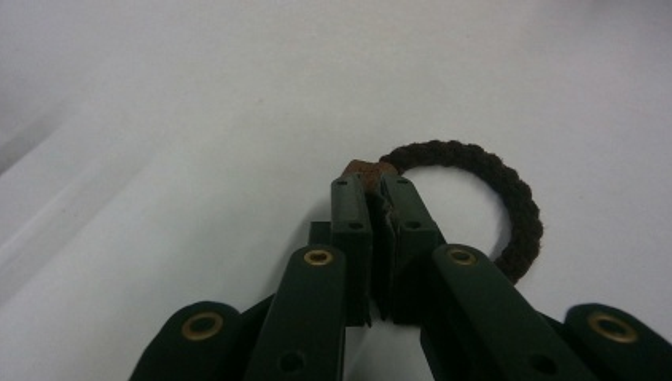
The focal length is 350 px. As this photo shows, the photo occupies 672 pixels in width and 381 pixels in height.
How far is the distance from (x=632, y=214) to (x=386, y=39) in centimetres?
11.5

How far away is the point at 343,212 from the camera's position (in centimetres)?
8.2

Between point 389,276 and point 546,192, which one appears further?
point 546,192

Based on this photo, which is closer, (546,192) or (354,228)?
(354,228)

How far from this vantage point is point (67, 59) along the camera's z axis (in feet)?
0.483

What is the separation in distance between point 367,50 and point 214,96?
0.222ft

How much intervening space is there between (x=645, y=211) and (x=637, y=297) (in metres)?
0.032

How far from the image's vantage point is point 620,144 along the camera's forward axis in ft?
0.422

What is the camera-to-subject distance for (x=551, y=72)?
5.74 inches

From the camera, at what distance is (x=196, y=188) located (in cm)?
11.9

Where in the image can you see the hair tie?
[508,198]

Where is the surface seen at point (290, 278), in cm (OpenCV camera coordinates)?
(-0.8, 1.6, 6.3)

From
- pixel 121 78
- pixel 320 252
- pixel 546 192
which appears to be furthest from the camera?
pixel 121 78

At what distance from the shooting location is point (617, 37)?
15.6 centimetres

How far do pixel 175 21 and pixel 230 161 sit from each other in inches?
3.33

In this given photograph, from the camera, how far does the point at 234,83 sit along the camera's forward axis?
14.2 cm

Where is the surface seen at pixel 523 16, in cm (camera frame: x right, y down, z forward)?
(8.8, -8.2, 16.2)

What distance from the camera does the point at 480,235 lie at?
0.111 metres
